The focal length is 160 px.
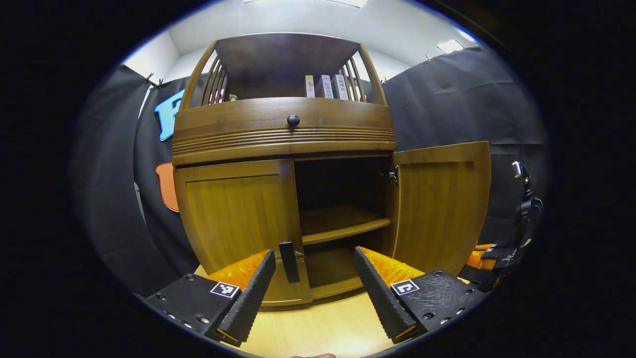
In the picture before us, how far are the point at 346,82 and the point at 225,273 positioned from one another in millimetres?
768

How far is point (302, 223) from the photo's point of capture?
43.4cm

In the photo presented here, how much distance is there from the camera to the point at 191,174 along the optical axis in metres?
0.24

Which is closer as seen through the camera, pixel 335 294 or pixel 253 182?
pixel 253 182

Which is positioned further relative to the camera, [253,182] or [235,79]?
[235,79]

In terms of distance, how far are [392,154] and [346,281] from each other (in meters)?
0.48

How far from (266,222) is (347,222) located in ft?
0.74

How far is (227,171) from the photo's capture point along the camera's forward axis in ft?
0.86

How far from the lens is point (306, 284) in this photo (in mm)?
326

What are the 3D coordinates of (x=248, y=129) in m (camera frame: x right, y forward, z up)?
(-0.132, 0.273, 0.114)

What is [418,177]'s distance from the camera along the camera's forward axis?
297mm

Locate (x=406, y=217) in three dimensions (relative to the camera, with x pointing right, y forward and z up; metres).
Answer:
(0.220, 0.337, -0.102)

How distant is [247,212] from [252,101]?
0.832 feet

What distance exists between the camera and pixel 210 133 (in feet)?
0.82

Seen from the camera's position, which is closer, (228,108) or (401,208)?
(228,108)

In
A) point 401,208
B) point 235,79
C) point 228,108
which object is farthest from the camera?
point 235,79

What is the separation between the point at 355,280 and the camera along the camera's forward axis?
0.44 metres

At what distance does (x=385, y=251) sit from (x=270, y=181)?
405mm

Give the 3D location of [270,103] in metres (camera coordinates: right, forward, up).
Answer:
(-0.095, 0.282, 0.180)

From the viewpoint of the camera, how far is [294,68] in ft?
1.77

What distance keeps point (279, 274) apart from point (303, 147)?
12.79 inches

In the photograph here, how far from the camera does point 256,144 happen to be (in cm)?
27.9

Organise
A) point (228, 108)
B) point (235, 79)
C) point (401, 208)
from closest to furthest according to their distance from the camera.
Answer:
point (228, 108) < point (401, 208) < point (235, 79)
